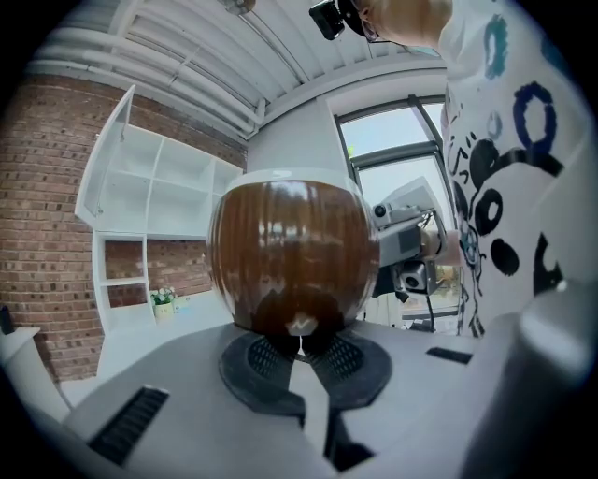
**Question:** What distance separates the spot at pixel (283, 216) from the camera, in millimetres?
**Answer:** Roughly 62 millimetres

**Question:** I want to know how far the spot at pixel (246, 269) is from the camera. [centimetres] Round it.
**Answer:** Roughly 6 centimetres

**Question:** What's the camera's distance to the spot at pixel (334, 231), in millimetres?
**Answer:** Roughly 64 millimetres

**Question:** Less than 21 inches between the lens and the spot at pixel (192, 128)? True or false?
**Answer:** False

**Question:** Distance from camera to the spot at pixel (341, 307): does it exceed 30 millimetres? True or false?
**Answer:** True

